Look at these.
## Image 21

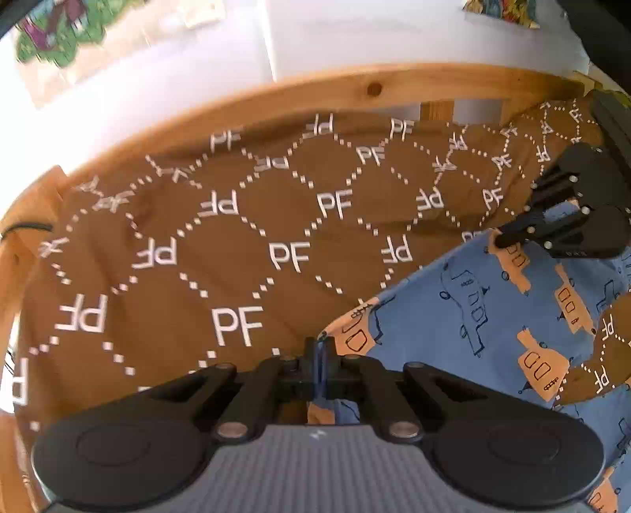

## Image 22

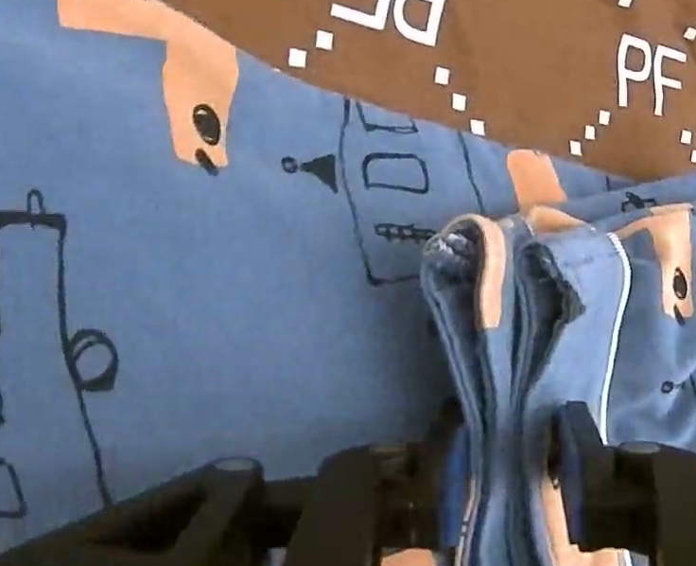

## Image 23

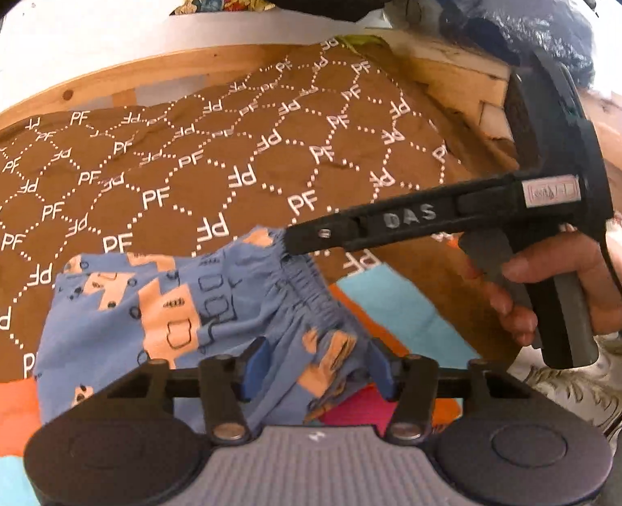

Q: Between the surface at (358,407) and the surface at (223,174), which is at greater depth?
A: The surface at (223,174)
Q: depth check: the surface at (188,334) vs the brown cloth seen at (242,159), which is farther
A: The brown cloth seen at (242,159)
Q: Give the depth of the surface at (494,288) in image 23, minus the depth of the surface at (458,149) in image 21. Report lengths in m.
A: -0.178 m
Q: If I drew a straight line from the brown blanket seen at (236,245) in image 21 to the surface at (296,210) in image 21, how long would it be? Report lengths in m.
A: 0.065 m
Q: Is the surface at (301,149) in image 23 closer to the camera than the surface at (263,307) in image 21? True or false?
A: False
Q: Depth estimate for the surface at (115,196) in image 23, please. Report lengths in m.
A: 0.285 m
